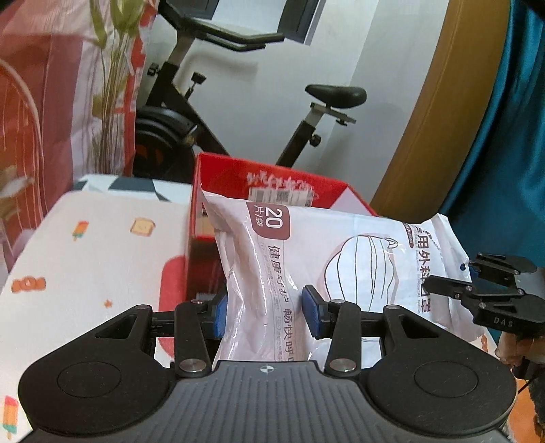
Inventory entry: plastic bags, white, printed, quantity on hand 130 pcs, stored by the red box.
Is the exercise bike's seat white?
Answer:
No, it's black.
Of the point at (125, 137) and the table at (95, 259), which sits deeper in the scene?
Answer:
the point at (125, 137)
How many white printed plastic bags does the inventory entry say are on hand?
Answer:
The entry lists 130 pcs on hand.
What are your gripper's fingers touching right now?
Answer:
A white plastic bag.
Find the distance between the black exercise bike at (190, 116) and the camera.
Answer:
0.857 m
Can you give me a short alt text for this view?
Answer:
A black gripper at a white plastic bag in front of a red box on a patterned tabletop, with an exercise bike behind.
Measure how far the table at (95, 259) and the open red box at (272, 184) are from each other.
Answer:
0.331 m
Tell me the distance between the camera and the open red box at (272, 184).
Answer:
0.467 m
